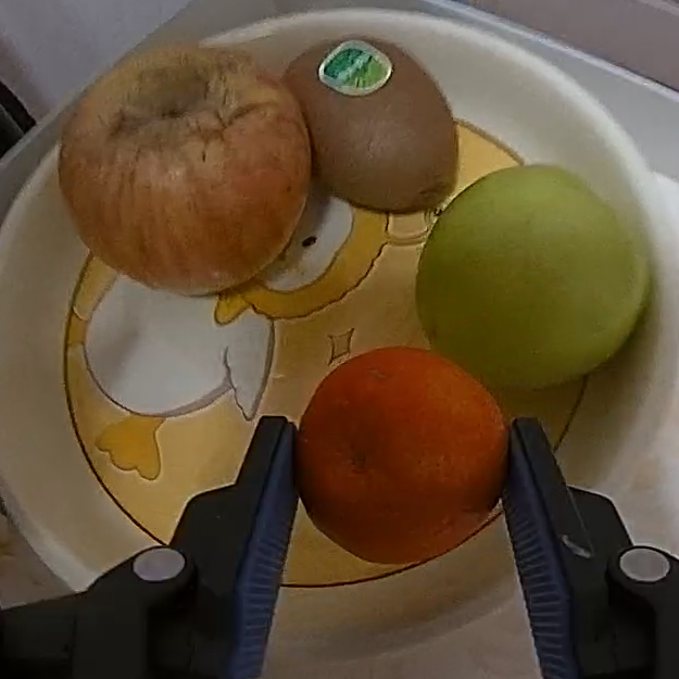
camera frame: the location of the kiwi at <372, 124> relative to the green apple at <531, 274>, as left/right, up/down, forward/back distances? (Unit: millimetres) Use signs: + is left and up and forward.

[36, 42, 42]

Seen from the camera, does the bowl at <8, 312> have to move closer or farther to get over to the orange at <399, 450>?

closer

Which direction on screen, down or up, brings the green apple at <531, 274> to the orange at <399, 450>?

down

Is the wrinkly apple at <184, 171> to the right of the orange at <399, 450> or to the left of it, in the image?

left

Taking the bowl at <8, 312> as reference, does the green apple at <531, 274> lie to the right or left of it in the picture?

right

Is the orange at <399, 450> under 80mm wide?

Yes.

